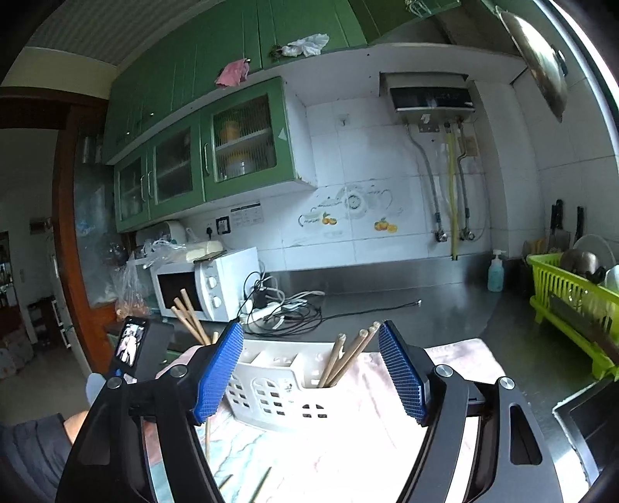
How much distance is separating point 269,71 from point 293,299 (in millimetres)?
903

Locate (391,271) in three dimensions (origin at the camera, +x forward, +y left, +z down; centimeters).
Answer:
(99.5, -36.2, 3.5)

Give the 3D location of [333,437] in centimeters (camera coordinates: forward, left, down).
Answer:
(28.7, -3.7, 26.2)

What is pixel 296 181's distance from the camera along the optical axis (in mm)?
761

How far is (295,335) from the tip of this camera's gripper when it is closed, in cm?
61.0

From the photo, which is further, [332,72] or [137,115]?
[137,115]

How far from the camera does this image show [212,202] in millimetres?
859

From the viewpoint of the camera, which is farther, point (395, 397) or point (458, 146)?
point (458, 146)

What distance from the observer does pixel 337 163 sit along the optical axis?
980mm

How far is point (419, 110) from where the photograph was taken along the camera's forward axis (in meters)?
0.684

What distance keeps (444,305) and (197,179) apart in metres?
1.029

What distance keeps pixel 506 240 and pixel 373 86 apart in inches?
33.14

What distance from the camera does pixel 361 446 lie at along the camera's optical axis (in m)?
0.260

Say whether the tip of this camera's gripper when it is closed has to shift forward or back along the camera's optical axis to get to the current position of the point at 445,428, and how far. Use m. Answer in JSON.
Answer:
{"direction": "back", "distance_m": 0.080}

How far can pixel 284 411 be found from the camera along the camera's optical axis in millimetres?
294

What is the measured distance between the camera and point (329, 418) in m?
0.281

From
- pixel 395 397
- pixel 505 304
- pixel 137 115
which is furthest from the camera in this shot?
pixel 137 115

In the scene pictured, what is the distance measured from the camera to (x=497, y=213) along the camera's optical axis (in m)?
0.752

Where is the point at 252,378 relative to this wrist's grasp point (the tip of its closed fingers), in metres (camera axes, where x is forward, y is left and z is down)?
(0.165, 0.079, 0.122)

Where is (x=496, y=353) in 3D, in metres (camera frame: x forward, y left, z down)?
(0.387, -0.429, 0.206)

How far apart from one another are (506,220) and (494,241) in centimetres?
14.7

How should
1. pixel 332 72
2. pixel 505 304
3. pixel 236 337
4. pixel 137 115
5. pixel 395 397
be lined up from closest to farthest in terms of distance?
pixel 236 337
pixel 395 397
pixel 505 304
pixel 332 72
pixel 137 115

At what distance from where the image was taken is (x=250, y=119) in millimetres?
760

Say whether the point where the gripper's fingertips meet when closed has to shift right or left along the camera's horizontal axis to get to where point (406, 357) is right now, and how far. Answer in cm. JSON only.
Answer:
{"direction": "right", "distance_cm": 4.0}

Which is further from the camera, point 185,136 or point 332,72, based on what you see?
point 185,136

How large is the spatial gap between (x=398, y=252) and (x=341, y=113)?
26.82 inches

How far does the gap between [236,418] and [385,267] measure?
0.841 meters
